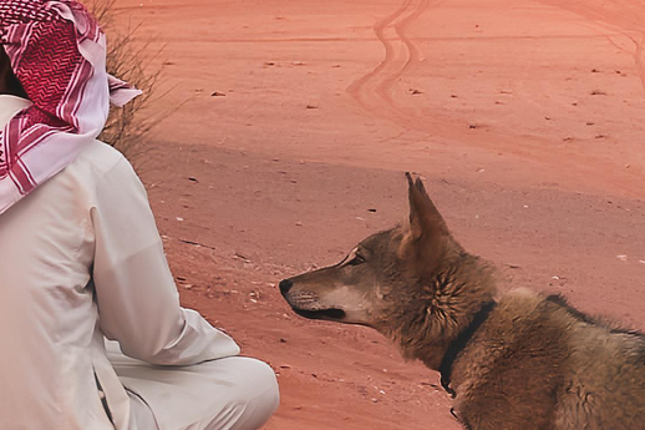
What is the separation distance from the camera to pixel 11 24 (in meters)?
3.76

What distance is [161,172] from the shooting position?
1290 centimetres

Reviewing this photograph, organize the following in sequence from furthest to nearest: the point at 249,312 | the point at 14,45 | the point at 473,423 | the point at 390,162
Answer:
the point at 390,162 > the point at 249,312 > the point at 473,423 > the point at 14,45

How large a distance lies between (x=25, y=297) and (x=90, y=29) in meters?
0.91

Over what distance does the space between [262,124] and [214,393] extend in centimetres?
1224

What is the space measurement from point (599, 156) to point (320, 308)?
1096cm

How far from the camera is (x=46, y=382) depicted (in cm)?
369

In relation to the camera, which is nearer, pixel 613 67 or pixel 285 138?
pixel 285 138

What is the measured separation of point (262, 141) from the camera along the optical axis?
15.3 meters

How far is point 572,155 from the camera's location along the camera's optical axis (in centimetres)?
1533

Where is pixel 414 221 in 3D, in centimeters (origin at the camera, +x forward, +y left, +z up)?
(479, -37, -3)

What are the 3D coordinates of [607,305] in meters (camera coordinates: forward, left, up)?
(9.61, -2.33, -0.74)

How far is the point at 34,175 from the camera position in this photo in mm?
3581

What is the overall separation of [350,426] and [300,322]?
2018 millimetres

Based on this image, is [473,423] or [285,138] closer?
[473,423]

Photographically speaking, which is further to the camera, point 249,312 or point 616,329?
point 249,312

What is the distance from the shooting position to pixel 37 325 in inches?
144

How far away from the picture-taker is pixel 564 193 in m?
13.5

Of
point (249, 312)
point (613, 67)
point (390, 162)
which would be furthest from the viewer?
point (613, 67)

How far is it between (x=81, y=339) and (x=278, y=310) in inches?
200

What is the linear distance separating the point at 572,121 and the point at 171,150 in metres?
6.09

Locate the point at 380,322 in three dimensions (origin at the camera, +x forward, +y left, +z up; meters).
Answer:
(4.95, -0.24, -0.45)

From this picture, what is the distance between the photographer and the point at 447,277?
4.85m
